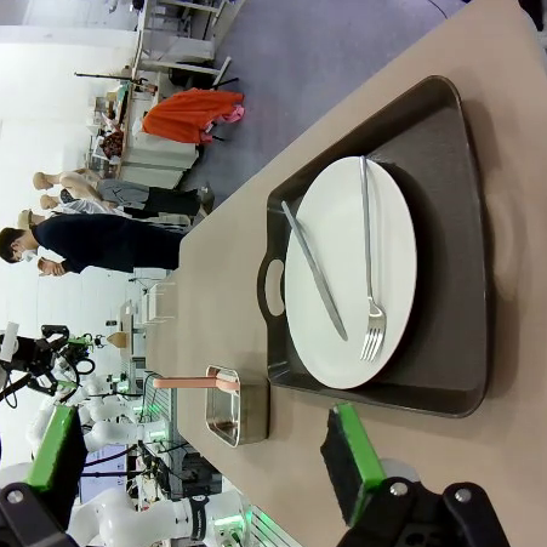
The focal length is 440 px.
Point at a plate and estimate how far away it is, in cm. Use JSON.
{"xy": [357, 261], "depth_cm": 46.4}
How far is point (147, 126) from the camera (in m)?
3.101
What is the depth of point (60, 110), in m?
4.253
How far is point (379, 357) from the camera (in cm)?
41.4
